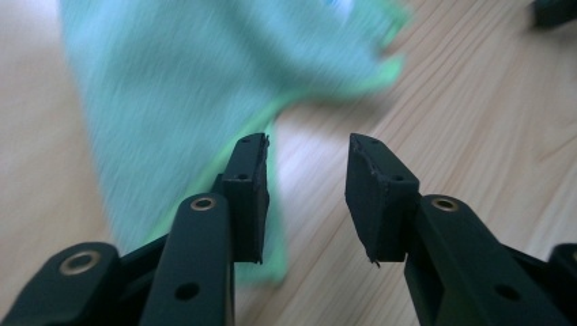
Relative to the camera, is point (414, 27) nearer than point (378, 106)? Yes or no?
No.

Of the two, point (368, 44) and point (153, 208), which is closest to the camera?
point (153, 208)

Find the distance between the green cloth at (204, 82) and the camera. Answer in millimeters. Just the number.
152

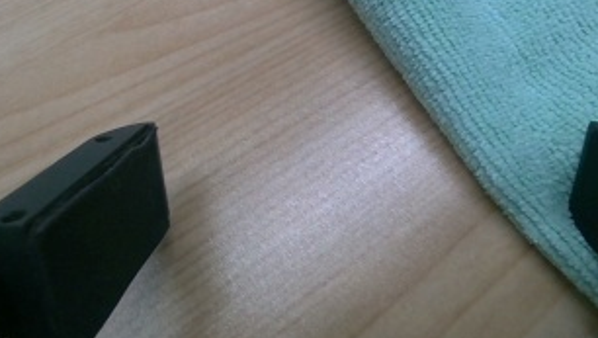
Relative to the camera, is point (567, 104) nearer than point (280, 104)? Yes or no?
Yes.

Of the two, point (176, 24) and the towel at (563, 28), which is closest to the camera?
towel at (563, 28)

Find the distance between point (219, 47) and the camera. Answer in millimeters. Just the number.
120

